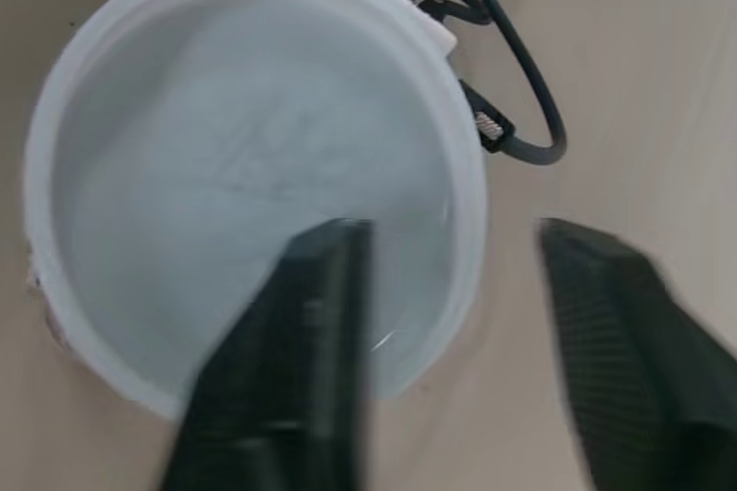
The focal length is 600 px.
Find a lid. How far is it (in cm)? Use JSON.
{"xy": [249, 157], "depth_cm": 10.4}
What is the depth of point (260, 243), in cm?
10.5
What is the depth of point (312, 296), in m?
0.070
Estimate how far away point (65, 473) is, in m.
0.185
